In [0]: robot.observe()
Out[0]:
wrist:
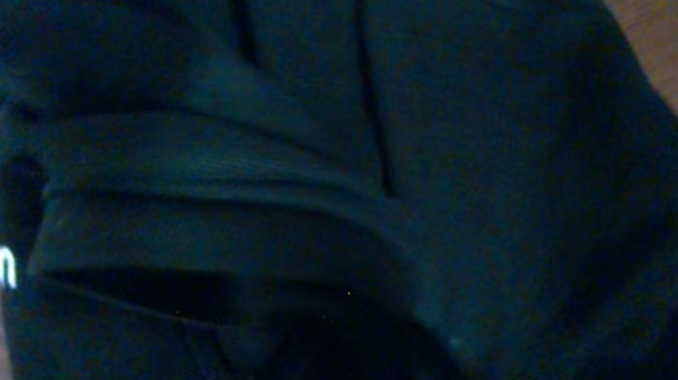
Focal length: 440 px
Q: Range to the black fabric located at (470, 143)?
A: Looks like 0.134 m.
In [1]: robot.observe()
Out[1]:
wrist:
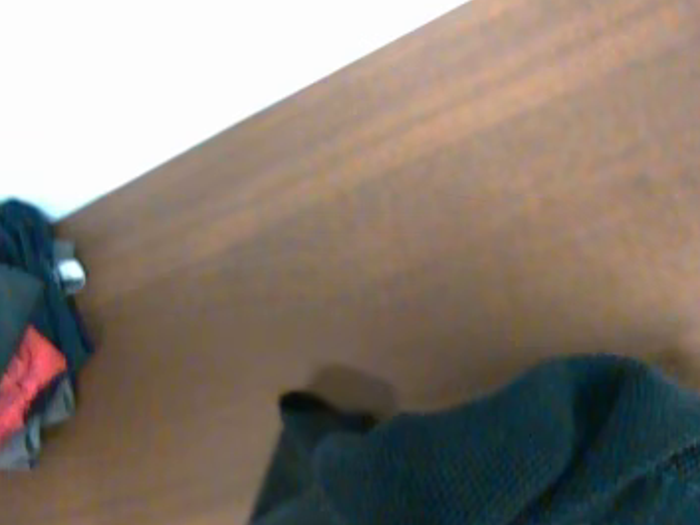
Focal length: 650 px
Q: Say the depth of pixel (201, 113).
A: It's about 0.766 m away.
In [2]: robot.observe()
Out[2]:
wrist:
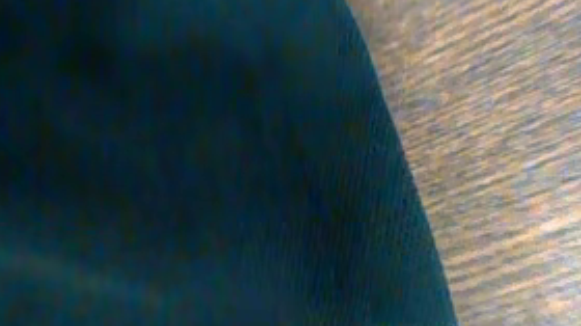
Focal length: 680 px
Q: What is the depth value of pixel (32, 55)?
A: I'd estimate 0.135 m.
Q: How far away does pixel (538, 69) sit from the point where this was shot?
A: Around 0.111 m.
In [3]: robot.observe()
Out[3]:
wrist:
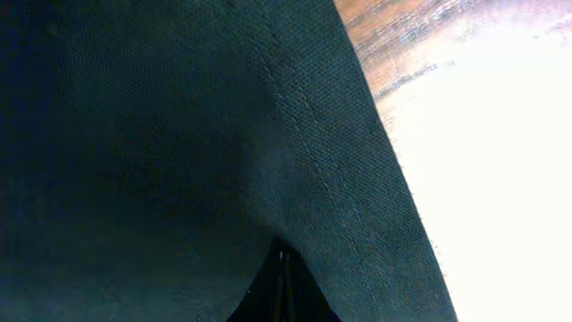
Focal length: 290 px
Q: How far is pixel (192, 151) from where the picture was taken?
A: That's 0.082 m.
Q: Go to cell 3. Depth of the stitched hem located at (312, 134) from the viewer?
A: That's 0.077 m.
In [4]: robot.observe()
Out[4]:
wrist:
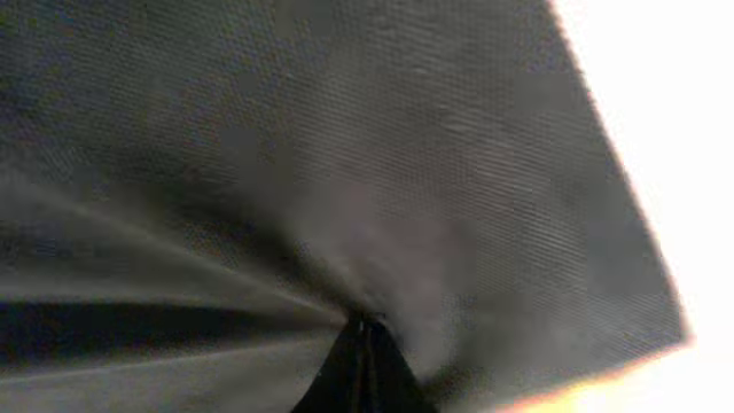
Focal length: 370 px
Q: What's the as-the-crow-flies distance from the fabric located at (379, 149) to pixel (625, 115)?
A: Best guess: 0.042 m.
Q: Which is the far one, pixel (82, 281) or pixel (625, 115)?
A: Pixel (82, 281) is more distant.
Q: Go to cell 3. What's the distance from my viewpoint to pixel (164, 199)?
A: Approximately 0.088 m.
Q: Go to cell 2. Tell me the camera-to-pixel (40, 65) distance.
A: Pixel (40, 65) sits about 0.134 m away.
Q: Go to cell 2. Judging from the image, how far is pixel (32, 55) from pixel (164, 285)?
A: Just about 0.054 m.
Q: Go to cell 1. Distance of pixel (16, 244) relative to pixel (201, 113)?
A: About 0.279 m apart.
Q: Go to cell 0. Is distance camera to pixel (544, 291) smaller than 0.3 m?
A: yes
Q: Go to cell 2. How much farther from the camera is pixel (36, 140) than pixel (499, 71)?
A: Pixel (36, 140) sits 0.024 m further back.
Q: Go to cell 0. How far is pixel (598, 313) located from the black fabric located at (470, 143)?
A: That's roughly 0.059 m.
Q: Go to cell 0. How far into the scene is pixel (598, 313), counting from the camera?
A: Roughly 0.110 m.
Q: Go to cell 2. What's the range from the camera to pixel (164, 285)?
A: I'd say 0.134 m.
